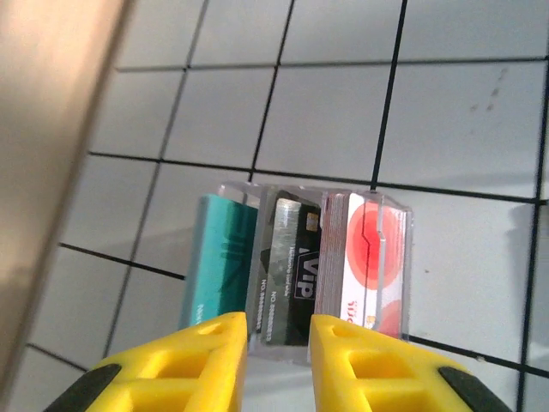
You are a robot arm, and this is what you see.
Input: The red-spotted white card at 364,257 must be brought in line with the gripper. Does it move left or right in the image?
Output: left
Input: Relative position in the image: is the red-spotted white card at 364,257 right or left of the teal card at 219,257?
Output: right
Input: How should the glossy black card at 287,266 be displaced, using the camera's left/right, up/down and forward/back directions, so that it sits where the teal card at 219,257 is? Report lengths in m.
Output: 0.041 to the left, 0.005 up, 0.000 forward
